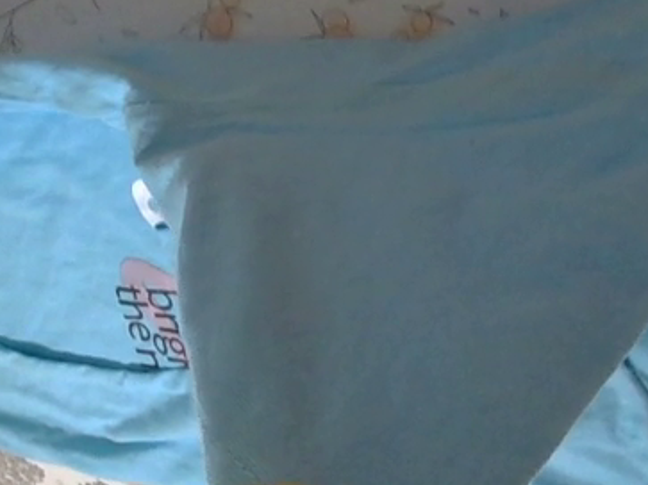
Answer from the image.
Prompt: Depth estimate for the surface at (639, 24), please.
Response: 206 millimetres

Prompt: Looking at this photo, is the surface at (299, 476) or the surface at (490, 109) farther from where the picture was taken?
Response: the surface at (490, 109)

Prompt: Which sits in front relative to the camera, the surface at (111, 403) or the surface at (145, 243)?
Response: the surface at (145, 243)

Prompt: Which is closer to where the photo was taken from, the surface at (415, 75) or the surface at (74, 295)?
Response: the surface at (415, 75)

